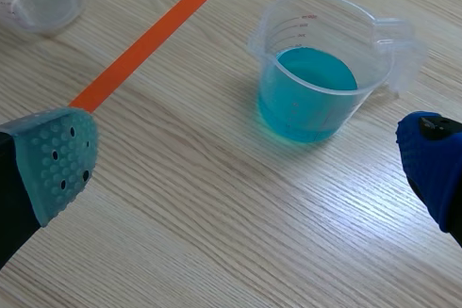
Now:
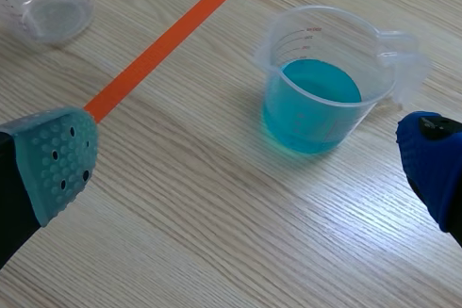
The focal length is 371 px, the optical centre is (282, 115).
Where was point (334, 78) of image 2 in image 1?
[329, 66]
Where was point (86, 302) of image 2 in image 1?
[81, 293]
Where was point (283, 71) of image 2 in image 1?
[278, 59]
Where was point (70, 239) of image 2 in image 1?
[64, 231]
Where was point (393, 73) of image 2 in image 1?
[389, 61]
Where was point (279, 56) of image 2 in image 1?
[274, 44]
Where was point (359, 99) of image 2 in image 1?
[355, 87]
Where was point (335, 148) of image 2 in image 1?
[330, 137]
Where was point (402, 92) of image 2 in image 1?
[398, 80]
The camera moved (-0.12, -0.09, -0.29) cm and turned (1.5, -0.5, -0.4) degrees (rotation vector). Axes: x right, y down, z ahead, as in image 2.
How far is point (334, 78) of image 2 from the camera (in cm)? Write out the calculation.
Match in image 1: (329, 66)
Lens distortion: small
Without the rotation = (329, 66) rotated by (-1.5, 0.5, 0.4) degrees = (332, 76)
Disparity in x = 332 − 334 = -2 px, too small to triangulate
Depth ≈ 31.0 cm
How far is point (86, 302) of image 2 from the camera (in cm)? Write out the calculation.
Match in image 1: (81, 293)
Lens distortion: small
Without the rotation = (81, 293) rotated by (-1.5, 0.5, 0.4) degrees = (81, 303)
Disparity in x = 81 − 86 = -5 px, too small to triangulate
Depth ≈ 23.9 cm
